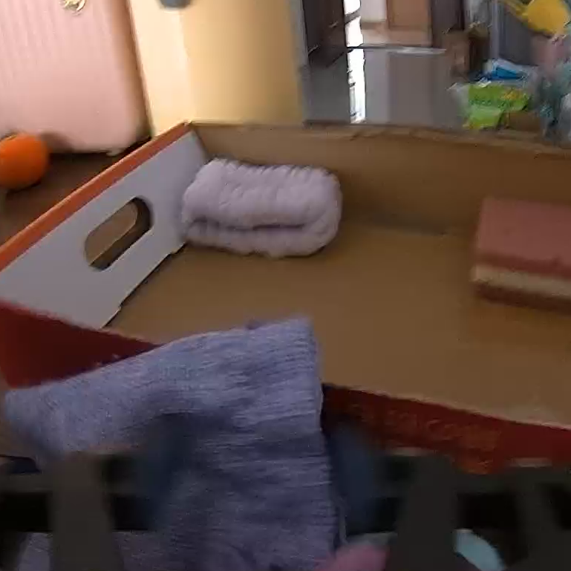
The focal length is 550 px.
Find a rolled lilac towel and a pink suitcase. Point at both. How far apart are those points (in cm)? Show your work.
Rolled lilac towel: pixel (263, 207), depth: about 33.8 cm
Pink suitcase: pixel (33, 44), depth: about 49.8 cm
Gap in the image plane: about 31.2 cm
Depth gap = 49.8 - 33.8 = 16.0 cm
Total distance = sqrt(gap in the image plane^2 + depth gap^2) = sqrt(31.2^2 + 16.0^2) = 35.1 cm
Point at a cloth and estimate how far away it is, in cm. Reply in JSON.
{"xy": [211, 415], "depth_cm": 15.5}
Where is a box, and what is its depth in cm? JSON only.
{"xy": [404, 326], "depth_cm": 28.5}
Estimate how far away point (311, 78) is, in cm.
372.8
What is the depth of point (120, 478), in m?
0.10
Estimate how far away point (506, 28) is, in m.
2.39
